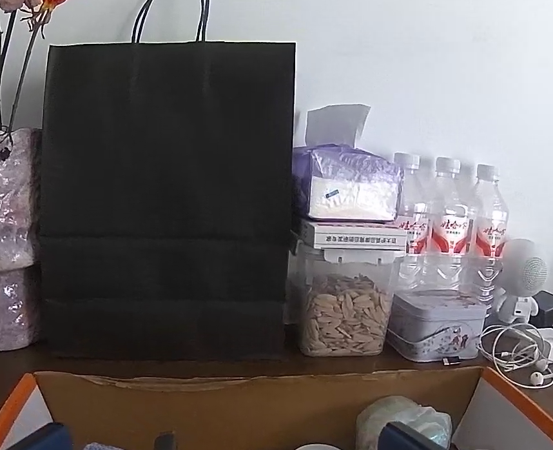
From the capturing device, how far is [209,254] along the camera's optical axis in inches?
18.85

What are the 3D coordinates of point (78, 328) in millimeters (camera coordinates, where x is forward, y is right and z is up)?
(467, -207, -105)

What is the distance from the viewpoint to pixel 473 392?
1.089ft

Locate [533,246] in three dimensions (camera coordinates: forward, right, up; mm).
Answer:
(617, 367, -17)

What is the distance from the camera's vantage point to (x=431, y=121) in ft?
2.039

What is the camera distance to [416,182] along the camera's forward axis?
60.0 cm

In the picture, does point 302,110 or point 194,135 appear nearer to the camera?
point 194,135

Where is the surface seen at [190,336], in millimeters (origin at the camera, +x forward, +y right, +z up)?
(484, -89, -115)

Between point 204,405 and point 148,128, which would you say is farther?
point 148,128

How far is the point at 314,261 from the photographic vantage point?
49.9 cm

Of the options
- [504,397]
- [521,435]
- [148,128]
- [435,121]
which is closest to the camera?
[521,435]

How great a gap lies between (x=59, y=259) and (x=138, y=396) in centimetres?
22.9

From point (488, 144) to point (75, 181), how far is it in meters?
0.543

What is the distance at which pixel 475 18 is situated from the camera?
0.613 metres

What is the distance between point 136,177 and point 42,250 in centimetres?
12.3

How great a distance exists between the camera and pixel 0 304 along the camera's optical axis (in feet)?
1.489

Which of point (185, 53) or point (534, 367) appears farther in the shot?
point (534, 367)

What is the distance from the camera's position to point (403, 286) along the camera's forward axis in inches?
22.95

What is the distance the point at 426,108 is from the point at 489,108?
0.106 m

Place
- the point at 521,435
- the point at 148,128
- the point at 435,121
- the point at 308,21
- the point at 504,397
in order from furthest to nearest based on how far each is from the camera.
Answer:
the point at 435,121 > the point at 308,21 > the point at 148,128 > the point at 504,397 > the point at 521,435

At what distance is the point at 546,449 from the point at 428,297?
31.2 centimetres

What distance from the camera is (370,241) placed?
0.462 m

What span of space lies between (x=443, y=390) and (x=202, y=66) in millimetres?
368
